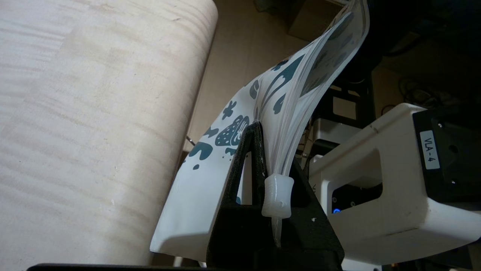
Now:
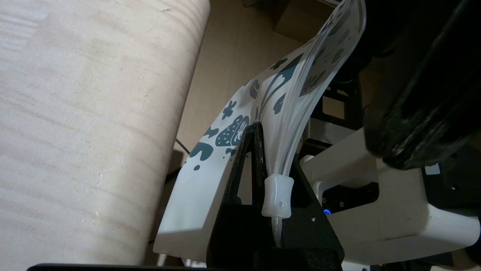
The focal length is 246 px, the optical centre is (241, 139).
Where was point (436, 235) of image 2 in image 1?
[437, 229]
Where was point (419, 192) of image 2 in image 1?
[420, 186]
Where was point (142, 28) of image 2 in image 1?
[154, 36]
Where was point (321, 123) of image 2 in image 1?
[331, 123]
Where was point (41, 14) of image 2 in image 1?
[67, 28]
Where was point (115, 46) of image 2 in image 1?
[130, 54]
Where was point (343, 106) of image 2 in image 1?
[354, 107]
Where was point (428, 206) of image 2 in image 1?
[428, 200]
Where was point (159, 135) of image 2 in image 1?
[168, 133]
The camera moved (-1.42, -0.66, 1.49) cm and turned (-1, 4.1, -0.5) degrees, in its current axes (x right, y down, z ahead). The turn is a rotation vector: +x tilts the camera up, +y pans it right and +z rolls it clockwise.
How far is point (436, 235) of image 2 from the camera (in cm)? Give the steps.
Match in image 1: (437, 229)
Lens distortion: small
Without the rotation = (437, 229) rotated by (1, -4.1, 0.5) degrees = (408, 221)
Parallax in x = 408 - 436 = -28 px
Pixels from centre = 408 - 241 = 167 px
Depth = (focal length × move right - pixels from centre × move ahead) / parallax = (246 × (-1.42) - 167 × 1.49) / (-28) = (-349.32 - 248.83) / (-28) = -598.15 / (-28) = 21.4 cm
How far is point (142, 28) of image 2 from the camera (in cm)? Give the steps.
Match in image 1: (154, 36)
Lens distortion: small
Without the rotation = (154, 36) rotated by (1, -4.1, 0.5) degrees = (134, 27)
Parallax in x = 134 - 142 = -8 px, too small to triangulate
Depth ≈ 24.3 cm
